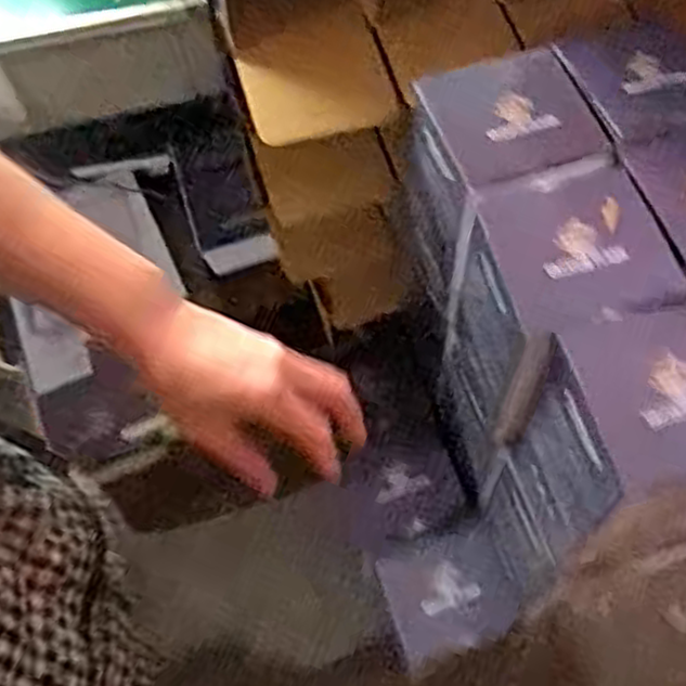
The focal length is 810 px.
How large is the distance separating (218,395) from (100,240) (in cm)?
11.4

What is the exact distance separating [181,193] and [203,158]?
76 mm

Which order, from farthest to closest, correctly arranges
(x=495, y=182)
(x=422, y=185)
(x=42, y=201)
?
(x=422, y=185) → (x=495, y=182) → (x=42, y=201)

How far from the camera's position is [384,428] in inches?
48.35

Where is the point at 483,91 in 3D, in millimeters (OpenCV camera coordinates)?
(150, -266, 815)

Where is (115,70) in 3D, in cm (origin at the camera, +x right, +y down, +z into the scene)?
(-26.5, -32.5, 97.0)

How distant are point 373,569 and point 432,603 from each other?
0.11 m

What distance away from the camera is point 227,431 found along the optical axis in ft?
1.65

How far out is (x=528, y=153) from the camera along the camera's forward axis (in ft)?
2.58

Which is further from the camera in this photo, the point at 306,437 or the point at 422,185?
the point at 422,185

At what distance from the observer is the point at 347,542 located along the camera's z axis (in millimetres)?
1235

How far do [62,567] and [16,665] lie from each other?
0.06 meters

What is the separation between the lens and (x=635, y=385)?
74.7cm

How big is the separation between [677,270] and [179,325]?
0.47 m

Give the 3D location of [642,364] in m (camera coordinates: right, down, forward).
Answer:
(0.283, 0.020, 0.738)

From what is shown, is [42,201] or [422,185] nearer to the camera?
[42,201]

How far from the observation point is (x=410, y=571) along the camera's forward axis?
3.880 ft

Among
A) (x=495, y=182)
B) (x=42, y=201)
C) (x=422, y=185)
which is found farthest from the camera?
(x=422, y=185)

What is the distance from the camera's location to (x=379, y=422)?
122.9 centimetres

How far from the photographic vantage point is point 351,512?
122.8cm

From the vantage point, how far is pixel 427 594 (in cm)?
115.6

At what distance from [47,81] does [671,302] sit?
0.74 m
